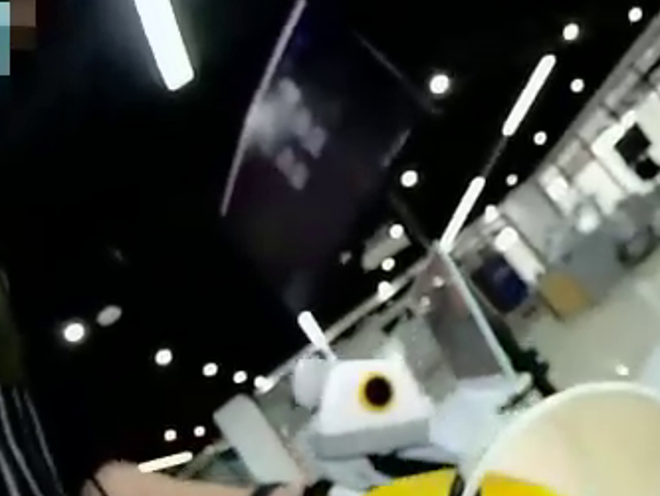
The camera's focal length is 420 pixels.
Where along the depth axis is the spot at pixel (268, 411), counting from the camera?
A: 26.37 metres
B: 15.86 metres
C: 5.74 metres
D: 9.54 metres
Answer: C
3 metres: is the spot at pixel (508, 300) farther than that from the camera?
A: Yes
B: No
Answer: A
So how far is the spot at pixel (268, 411) from the spot at pixel (508, 300)?
A: 5.82 metres
B: 9.00 metres
C: 3.76 metres
Answer: C
The spot at pixel (286, 143) — depth?
A: 0.79 metres
B: 0.48 metres
Answer: A
How far from the camera would you say the spot at pixel (226, 463) is?
A: 11.77 metres
B: 5.42 metres
Answer: B
Tell me the distance from the camera to the spot at pixel (284, 443).
A: 5.50 metres
B: 8.23 metres
Answer: A
what is distance of the spot at pixel (413, 348) to the camera
A: 10.46 metres
B: 5.31 metres
Answer: B
